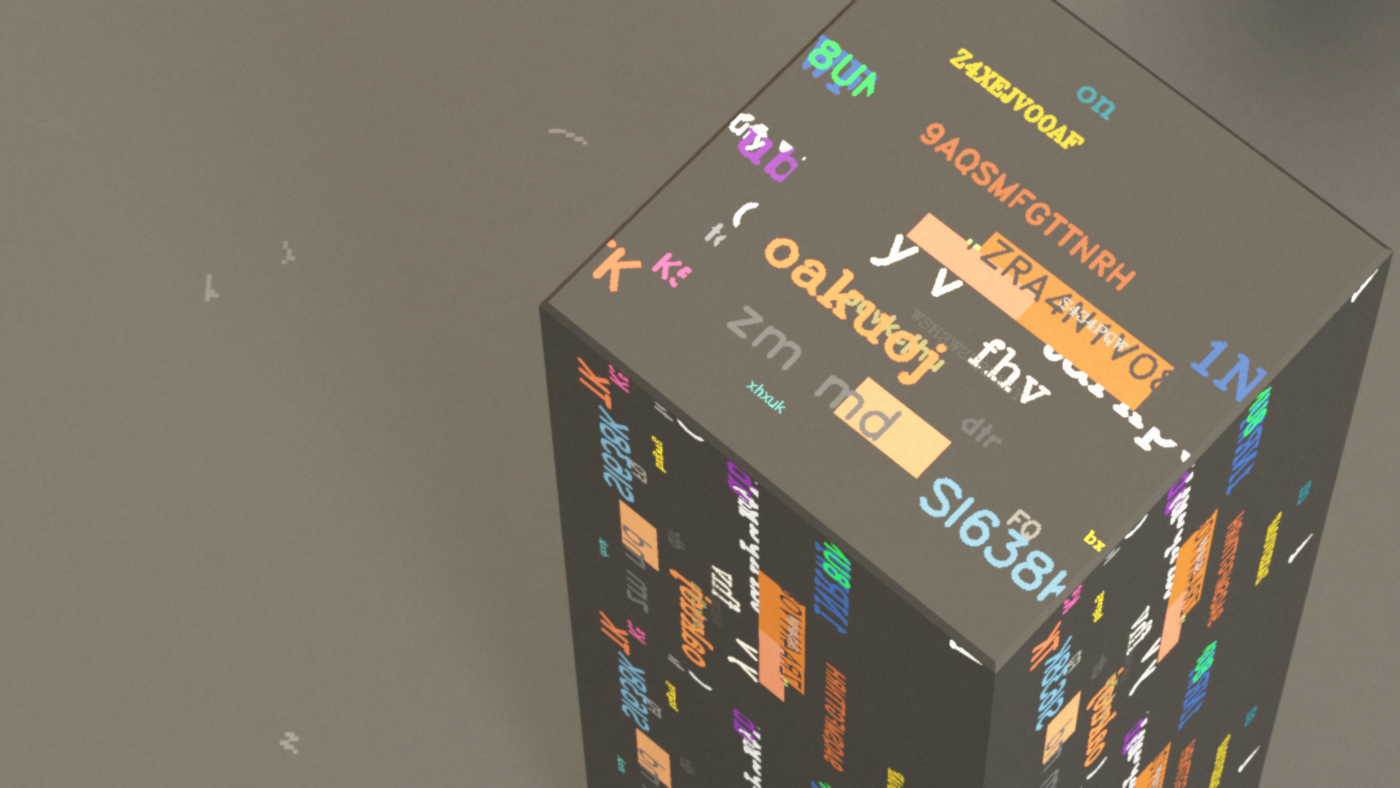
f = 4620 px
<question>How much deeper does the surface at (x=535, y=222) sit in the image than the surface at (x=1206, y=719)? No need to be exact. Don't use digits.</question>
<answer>One hundred forty-one millimetres</answer>
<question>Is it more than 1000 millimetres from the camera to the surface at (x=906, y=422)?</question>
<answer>No</answer>
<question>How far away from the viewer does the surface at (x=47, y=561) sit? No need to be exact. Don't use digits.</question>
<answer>Seven hundred forty-four millimetres</answer>
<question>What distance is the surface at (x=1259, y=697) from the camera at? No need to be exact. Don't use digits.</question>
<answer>Six hundred fifty millimetres</answer>
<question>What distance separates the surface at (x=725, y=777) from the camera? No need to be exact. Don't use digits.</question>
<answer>Six hundred twenty-three millimetres</answer>
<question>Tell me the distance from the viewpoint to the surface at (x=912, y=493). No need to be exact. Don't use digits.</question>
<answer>Five hundred twenty-seven millimetres</answer>
